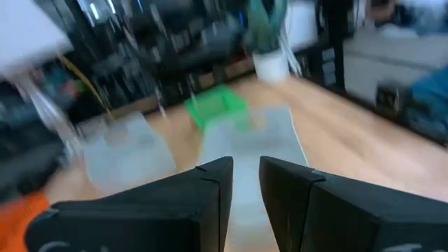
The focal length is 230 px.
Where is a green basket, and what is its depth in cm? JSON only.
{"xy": [218, 102], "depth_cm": 67.1}
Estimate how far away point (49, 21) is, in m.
0.475
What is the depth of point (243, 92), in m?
0.729
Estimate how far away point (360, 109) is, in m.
0.465
